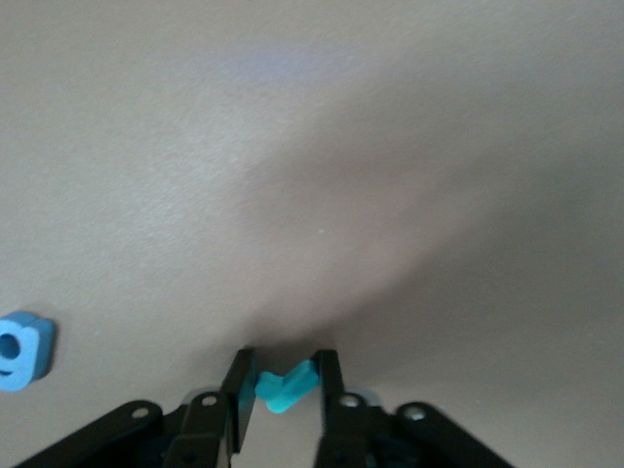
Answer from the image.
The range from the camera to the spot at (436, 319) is 15.1 cm.
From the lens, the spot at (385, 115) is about 13.8 cm away.
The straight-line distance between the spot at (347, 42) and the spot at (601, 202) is 11.1 cm.
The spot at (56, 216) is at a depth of 15.3 cm.
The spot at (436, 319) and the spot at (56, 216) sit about 16.0 cm from each other.
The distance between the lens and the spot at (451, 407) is 15.8 cm.
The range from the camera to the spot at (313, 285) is 15.1 cm.
